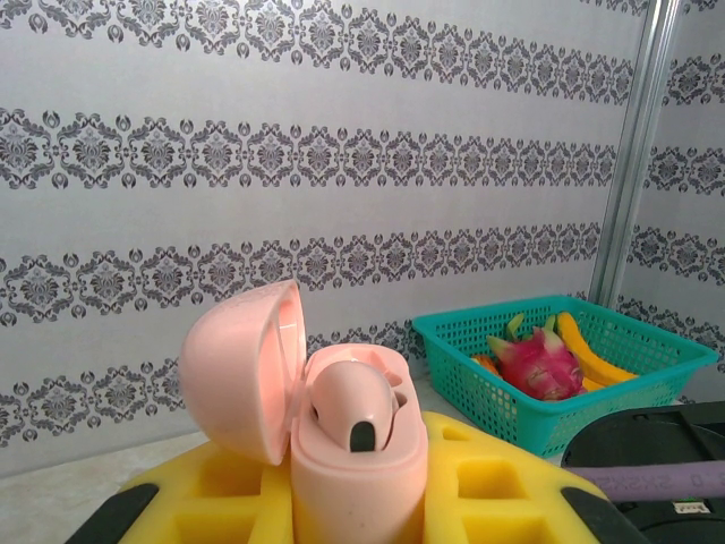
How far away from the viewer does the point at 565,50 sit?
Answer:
That's 0.666 m.
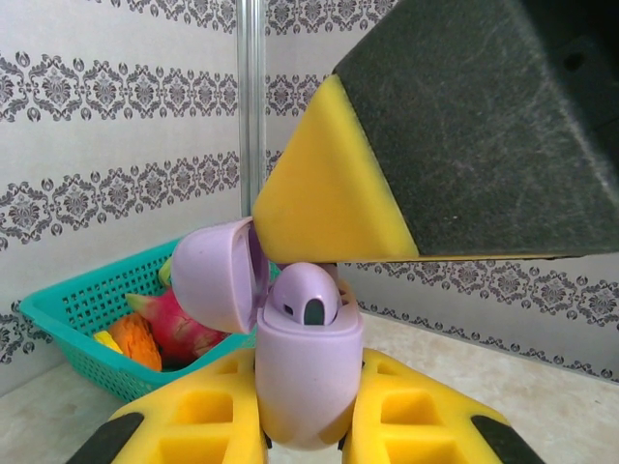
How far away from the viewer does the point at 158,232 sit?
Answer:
That's 0.597 m.
